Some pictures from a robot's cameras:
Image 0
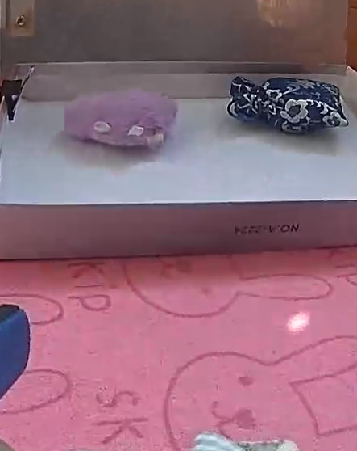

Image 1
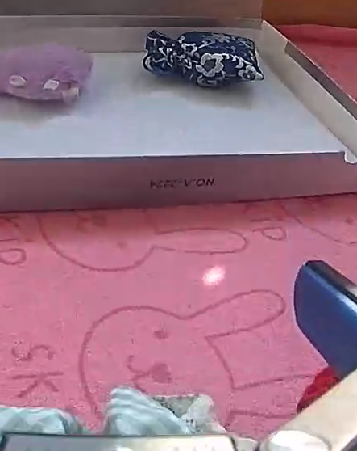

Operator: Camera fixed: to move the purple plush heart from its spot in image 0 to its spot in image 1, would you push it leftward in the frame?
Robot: Yes.
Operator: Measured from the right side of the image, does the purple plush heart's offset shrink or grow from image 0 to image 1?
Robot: Grow.
